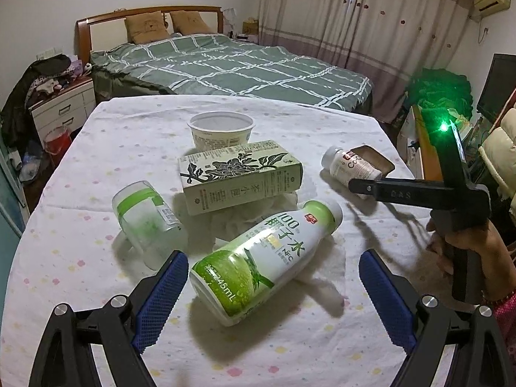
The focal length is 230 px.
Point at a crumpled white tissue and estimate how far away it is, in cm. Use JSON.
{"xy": [243, 216], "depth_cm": 23.3}
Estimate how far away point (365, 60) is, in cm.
244.3
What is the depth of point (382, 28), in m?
2.084
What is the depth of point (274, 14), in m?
2.595
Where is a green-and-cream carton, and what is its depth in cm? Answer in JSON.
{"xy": [239, 178], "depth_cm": 21.0}
